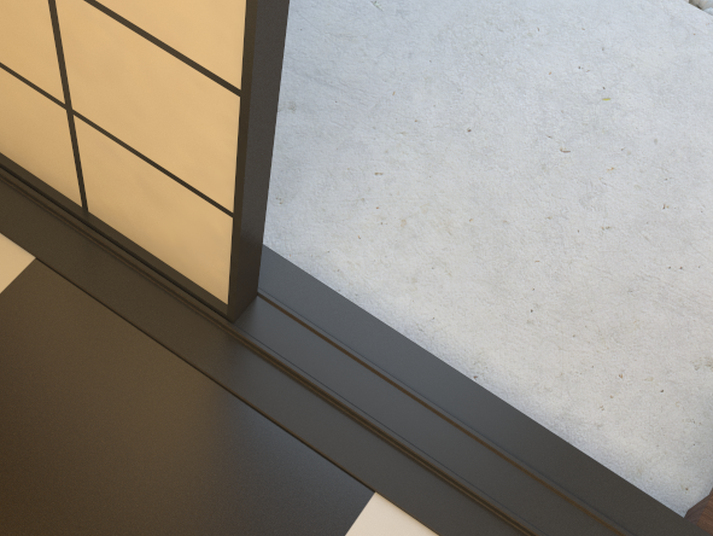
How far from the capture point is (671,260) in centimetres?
203

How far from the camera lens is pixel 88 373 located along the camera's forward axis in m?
1.62

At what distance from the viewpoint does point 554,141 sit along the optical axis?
214 centimetres

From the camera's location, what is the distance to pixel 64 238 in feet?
5.65

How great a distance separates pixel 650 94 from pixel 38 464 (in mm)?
1430

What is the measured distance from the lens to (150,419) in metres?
1.60

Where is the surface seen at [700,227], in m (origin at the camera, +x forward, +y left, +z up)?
(2.08, -0.66, 0.08)

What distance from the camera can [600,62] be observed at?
89.0 inches

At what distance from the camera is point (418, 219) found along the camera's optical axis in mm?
2003

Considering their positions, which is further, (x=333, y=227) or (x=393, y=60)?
(x=393, y=60)

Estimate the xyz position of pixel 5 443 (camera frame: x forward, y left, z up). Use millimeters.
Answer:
(1545, 519, -259)

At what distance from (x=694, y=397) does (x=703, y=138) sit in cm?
58

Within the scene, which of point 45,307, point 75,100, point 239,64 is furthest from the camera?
point 45,307

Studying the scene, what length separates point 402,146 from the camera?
208cm

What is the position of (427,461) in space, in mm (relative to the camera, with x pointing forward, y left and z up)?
(1601, -107, -292)

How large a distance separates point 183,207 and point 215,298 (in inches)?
8.3

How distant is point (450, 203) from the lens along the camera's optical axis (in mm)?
2030

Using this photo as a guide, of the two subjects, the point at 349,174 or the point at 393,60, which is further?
the point at 393,60

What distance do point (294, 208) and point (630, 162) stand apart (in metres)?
0.68

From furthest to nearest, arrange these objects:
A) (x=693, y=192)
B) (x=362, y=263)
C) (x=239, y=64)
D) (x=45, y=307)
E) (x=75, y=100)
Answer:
(x=693, y=192)
(x=362, y=263)
(x=45, y=307)
(x=75, y=100)
(x=239, y=64)

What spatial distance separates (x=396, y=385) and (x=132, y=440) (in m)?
0.41

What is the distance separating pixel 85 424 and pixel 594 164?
44.0 inches

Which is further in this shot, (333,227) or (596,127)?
(596,127)
